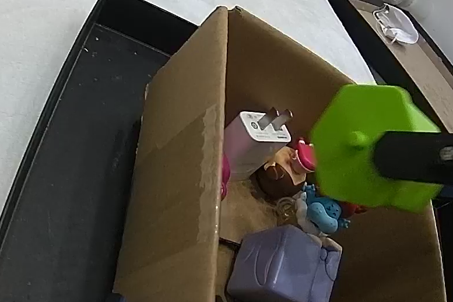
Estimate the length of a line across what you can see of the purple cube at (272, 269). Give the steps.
True size ≈ 5.3 cm
Edges: (235, 259), (332, 287)
Apparent size = √((332 - 235)² + (287 - 259)²) = 101 px
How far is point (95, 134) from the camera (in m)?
0.240
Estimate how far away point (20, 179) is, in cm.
19.7
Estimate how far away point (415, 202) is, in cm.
15.1
